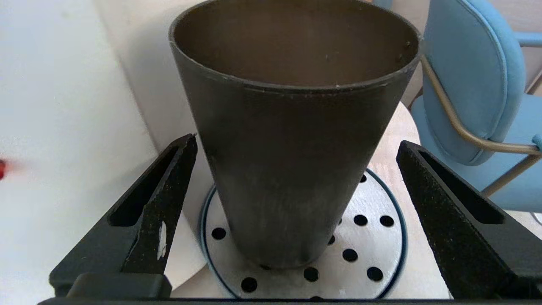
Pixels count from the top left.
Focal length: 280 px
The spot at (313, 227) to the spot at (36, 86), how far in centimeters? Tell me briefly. Straight-line distance, the spot at (313, 227) to the spot at (36, 86): 12.7cm.
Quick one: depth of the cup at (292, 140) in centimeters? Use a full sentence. From where the picture was taken, the cup at (292, 140) is about 9.0cm away.
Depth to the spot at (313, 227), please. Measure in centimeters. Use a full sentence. The range from the camera to the spot at (313, 227) is 14.1cm.
